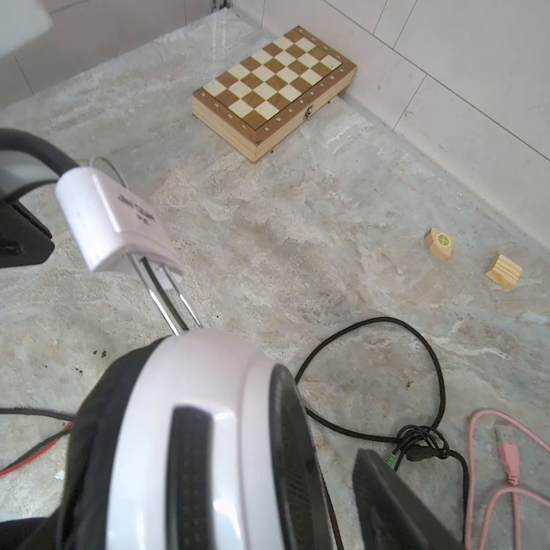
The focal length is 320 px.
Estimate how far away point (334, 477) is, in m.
0.30
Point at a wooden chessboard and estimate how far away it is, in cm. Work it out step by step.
Position in the image: (254, 104)
Edge pixels: (248, 57), (302, 122)
Size in the image = √((302 − 248)² + (122 − 57)²) = 85 px
Actual size ≈ 12.8 cm
Depth = focal length × actual size ÷ size in the image = 320 × 12.8 ÷ 85 = 48.2 cm
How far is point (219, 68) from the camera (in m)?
0.51
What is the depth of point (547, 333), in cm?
38.3
